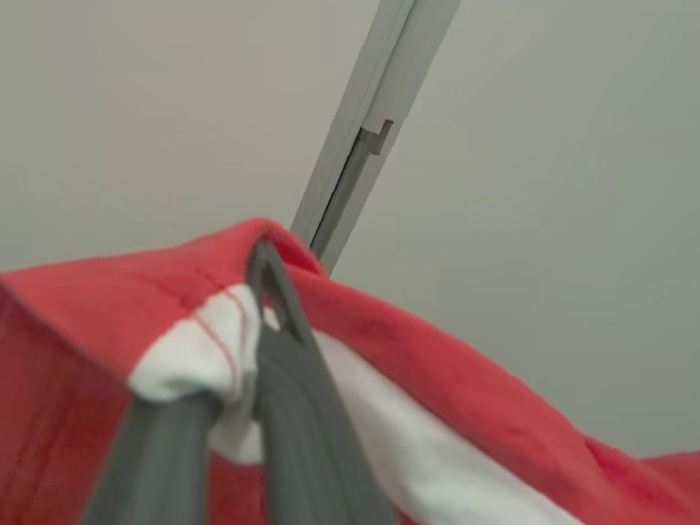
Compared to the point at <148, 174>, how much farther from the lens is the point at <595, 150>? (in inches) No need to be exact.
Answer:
The gap is 6 in.
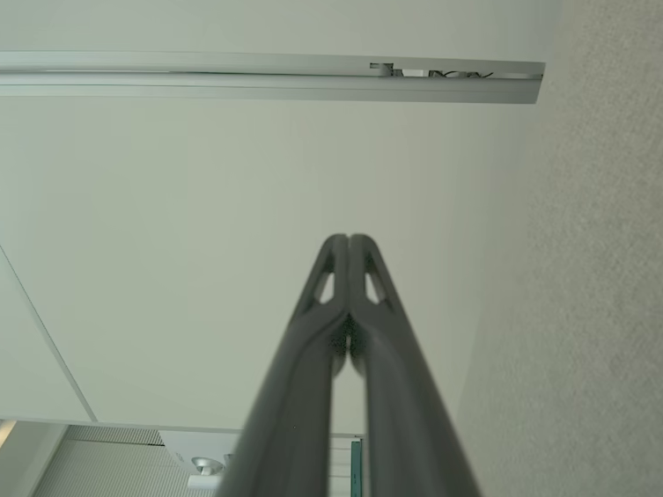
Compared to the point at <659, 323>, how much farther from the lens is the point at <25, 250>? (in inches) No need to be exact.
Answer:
The gap is 27 in.
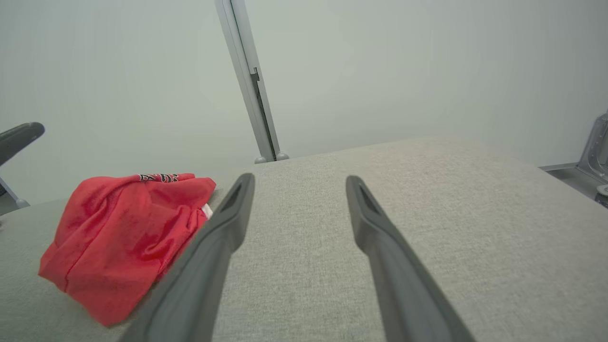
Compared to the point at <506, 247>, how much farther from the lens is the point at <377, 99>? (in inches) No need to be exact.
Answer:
The gap is 17 in.
